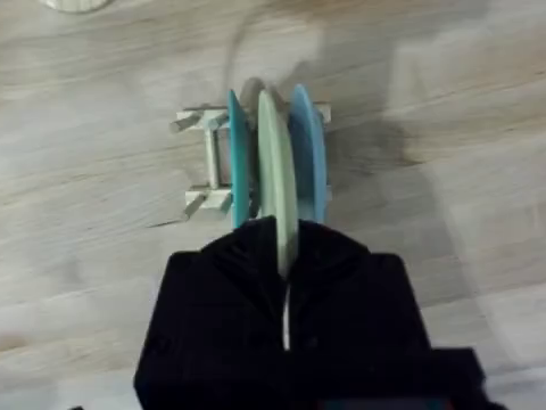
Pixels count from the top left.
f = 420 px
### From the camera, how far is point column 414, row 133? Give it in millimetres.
About 350 mm

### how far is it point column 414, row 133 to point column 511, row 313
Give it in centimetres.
About 19.6 cm

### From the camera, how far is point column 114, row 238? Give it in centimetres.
About 39.0 cm

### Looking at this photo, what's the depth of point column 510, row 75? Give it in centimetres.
About 33.4 cm

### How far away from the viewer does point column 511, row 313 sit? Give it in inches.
About 15.2 in

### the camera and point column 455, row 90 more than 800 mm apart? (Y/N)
N

